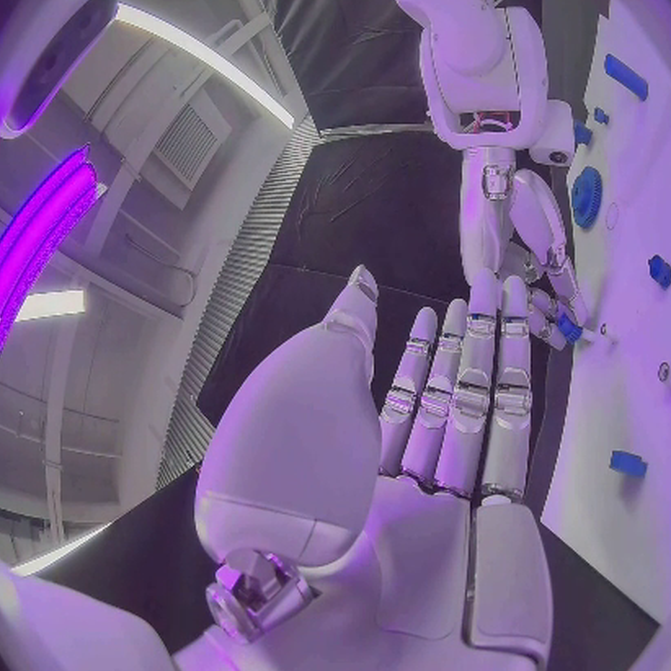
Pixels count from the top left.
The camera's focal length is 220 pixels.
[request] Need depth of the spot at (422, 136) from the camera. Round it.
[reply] Close to 35 in.
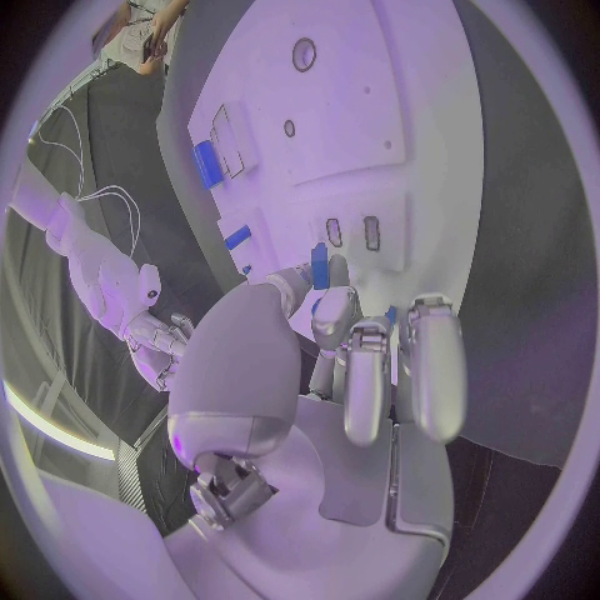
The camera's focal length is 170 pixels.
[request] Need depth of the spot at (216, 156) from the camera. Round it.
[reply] Close to 8 in.
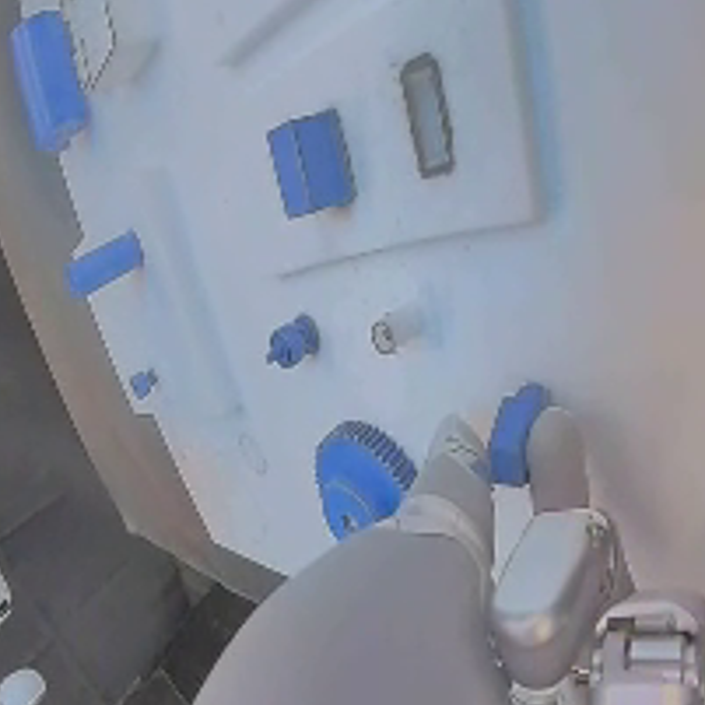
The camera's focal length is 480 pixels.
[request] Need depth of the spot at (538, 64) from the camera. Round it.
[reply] Close to 4 in.
